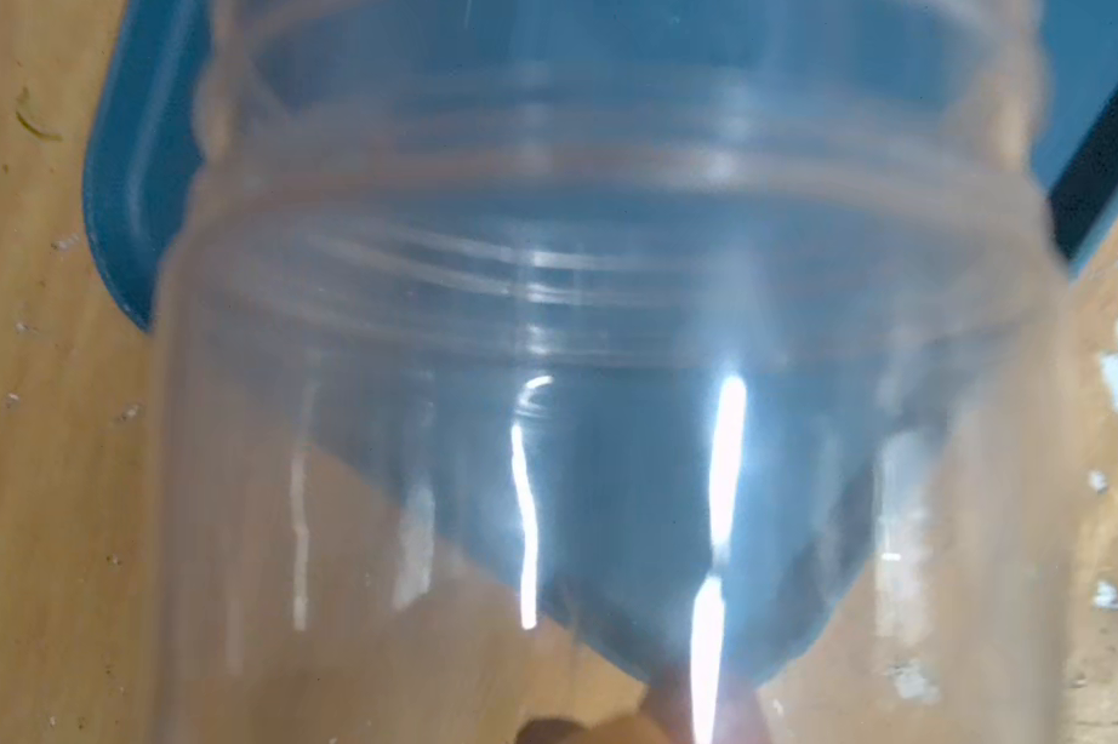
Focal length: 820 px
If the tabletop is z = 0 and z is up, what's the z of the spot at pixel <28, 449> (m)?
It's 0.000 metres up.

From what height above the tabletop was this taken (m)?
It's 0.188 metres up.

